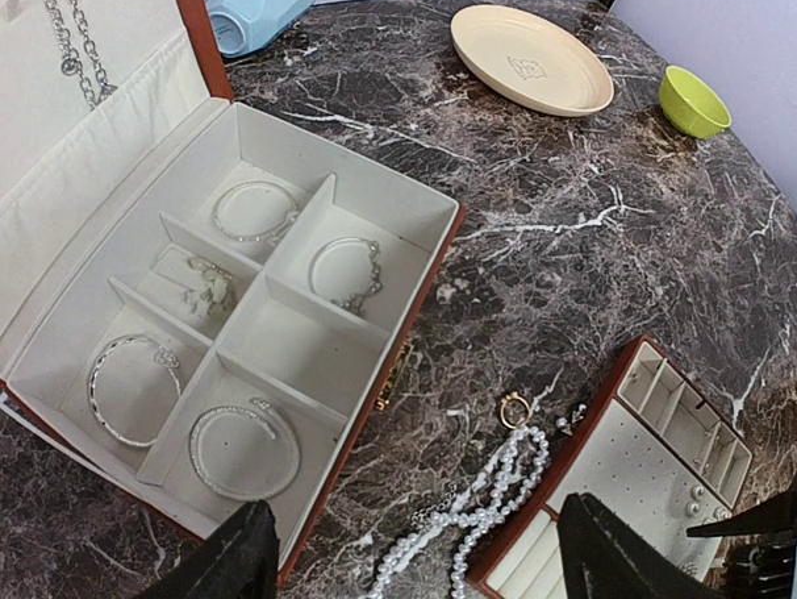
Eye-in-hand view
- jaw tip to the box lid distance: 23.5 cm
- forward reach from fingertips to the jewelry box seen at <650, 450>: 13.2 cm
- the jewelry box seen at <650, 450> offset left or right of the fingertips: right by 16.0 cm
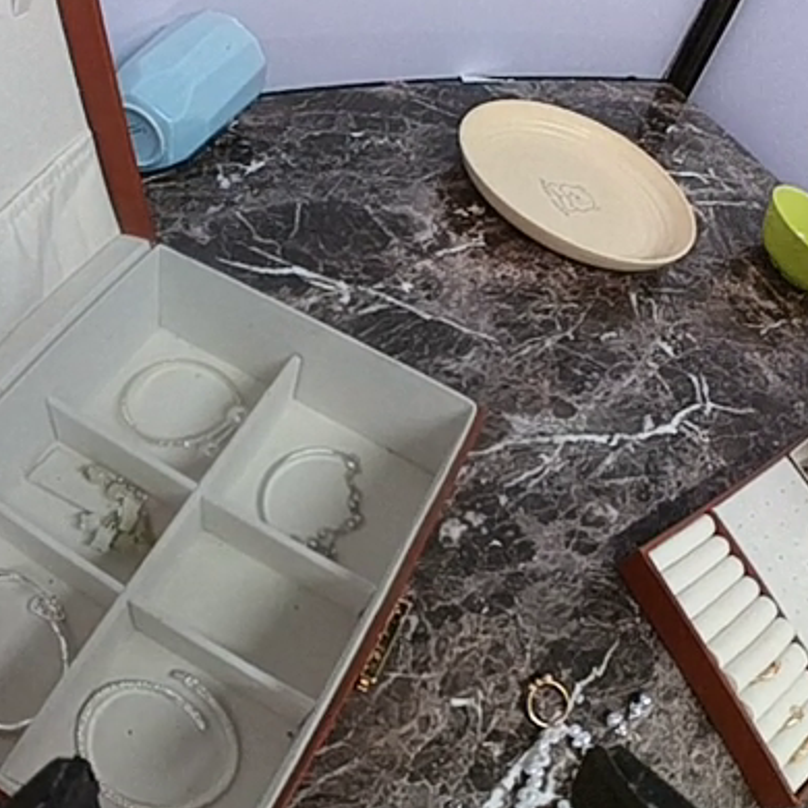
- jaw tip to the jewelry box seen at <85, 500> distance: 23.2 cm
